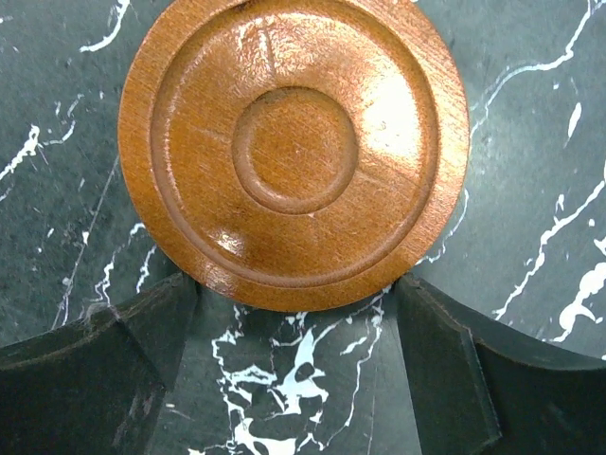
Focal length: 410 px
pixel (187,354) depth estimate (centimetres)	16.2
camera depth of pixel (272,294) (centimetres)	13.6
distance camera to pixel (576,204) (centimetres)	14.2
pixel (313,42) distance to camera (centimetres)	12.4
